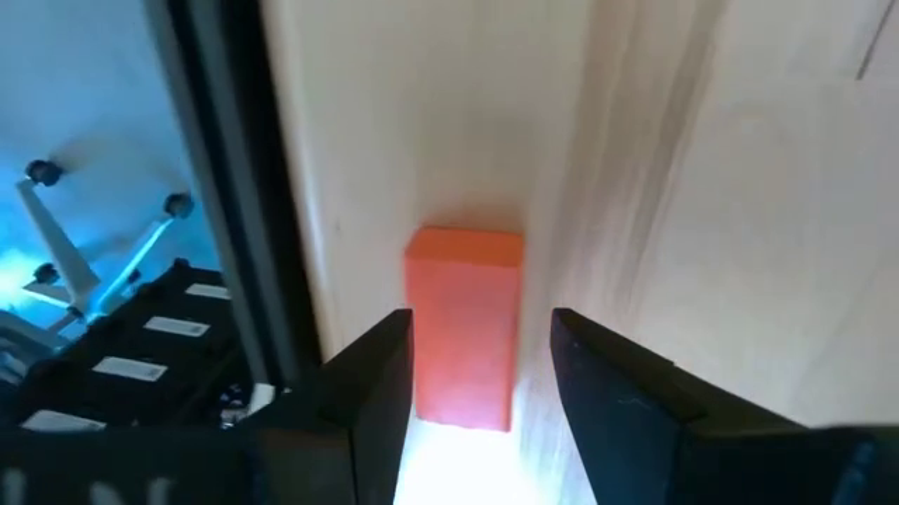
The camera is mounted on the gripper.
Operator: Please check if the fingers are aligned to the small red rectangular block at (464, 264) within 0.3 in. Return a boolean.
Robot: false
